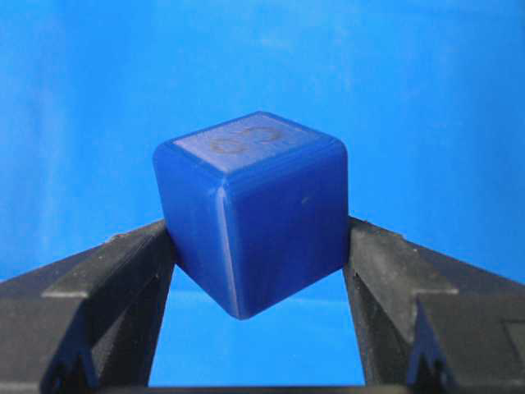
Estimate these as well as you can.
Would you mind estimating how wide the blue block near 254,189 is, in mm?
45 mm.
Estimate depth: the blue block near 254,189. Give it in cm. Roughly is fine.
10 cm.
